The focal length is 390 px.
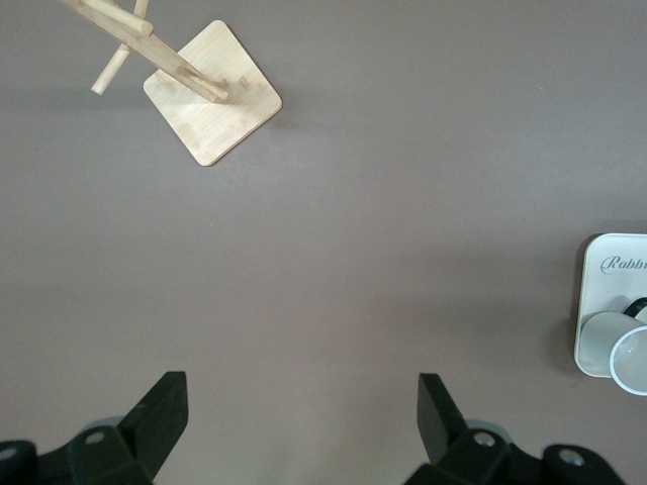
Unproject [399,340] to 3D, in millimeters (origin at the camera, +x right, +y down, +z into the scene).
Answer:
(116, 148, 621)

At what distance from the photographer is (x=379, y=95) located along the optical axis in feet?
1.916

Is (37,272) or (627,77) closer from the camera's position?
(627,77)

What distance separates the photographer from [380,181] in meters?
0.597

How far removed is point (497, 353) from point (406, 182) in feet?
0.994

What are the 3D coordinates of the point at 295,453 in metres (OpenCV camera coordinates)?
(-0.052, 0.348, 0.656)

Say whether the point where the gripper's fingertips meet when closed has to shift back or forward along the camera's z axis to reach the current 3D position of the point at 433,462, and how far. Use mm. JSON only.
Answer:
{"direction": "back", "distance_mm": 42}

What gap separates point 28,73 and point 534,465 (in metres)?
0.817

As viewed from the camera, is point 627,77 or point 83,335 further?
point 83,335

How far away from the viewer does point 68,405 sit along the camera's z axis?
2.234 feet

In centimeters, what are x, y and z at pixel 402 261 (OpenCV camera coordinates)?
(11.8, 2.2, 60.7)

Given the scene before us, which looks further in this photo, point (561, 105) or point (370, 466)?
point (370, 466)

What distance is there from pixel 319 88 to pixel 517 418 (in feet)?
1.976

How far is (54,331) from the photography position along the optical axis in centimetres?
66.8

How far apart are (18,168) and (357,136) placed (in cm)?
55.8

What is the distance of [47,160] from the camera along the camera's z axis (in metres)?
0.636

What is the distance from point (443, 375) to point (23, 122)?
791 millimetres

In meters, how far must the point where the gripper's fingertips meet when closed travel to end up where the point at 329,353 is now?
0.481

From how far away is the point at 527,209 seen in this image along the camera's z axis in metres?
0.585

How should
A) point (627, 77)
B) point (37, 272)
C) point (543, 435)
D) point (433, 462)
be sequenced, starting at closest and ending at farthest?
1. point (433, 462)
2. point (627, 77)
3. point (543, 435)
4. point (37, 272)

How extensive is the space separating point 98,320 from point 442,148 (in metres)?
0.627

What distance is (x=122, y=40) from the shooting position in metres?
0.359

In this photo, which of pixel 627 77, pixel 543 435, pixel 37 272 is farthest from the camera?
pixel 37 272

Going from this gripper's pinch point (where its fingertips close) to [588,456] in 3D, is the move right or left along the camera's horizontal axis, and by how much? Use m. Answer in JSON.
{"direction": "right", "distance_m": 0.075}

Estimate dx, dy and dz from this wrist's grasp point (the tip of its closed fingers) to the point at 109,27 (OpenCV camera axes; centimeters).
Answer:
(-17.0, -24.4, 15.8)

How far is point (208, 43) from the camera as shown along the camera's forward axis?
0.588 metres

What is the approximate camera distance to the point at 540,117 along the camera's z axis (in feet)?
1.867
